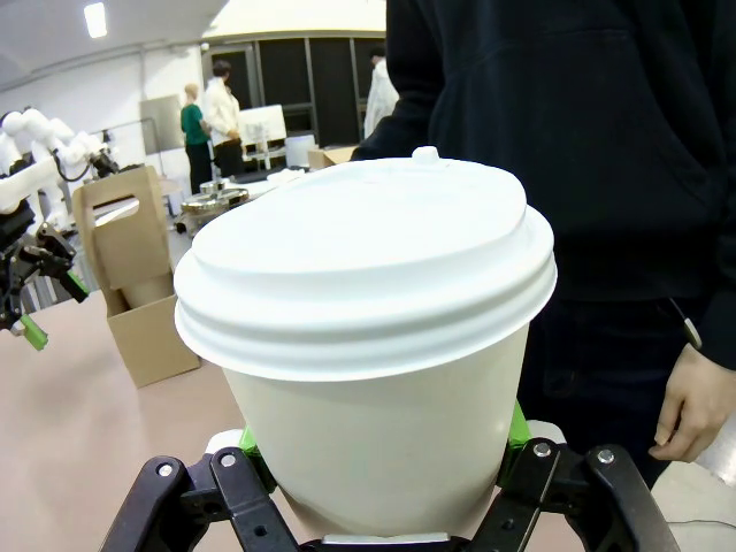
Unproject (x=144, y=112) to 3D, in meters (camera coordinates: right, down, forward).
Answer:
(-3.268, -2.533, 5.139)

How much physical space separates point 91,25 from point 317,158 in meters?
3.913

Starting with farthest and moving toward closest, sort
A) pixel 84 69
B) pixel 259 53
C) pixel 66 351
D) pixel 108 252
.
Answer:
pixel 259 53 > pixel 84 69 > pixel 66 351 > pixel 108 252

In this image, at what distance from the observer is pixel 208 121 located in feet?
11.980

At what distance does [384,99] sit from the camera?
329.9 cm

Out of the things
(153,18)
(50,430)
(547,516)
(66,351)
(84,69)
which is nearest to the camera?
(547,516)

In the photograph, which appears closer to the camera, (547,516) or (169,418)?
(547,516)

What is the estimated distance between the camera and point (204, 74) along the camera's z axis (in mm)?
5417

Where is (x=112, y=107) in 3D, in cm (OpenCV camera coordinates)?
(-367.3, -255.5, 482.9)

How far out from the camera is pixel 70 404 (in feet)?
1.262

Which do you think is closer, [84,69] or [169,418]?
[169,418]

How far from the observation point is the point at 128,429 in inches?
13.73

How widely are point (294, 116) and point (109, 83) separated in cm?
301.1

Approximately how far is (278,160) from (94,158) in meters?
3.507

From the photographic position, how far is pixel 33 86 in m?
3.984

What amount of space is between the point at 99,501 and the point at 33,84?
6.529 meters

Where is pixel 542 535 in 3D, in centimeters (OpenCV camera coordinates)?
(11.2, 16.1, 22.0)

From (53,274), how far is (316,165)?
1535 millimetres

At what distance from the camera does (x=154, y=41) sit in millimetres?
4648

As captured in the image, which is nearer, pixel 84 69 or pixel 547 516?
pixel 547 516

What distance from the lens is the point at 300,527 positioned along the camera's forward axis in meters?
0.250

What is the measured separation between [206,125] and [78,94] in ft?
9.297

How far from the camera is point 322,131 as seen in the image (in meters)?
6.676
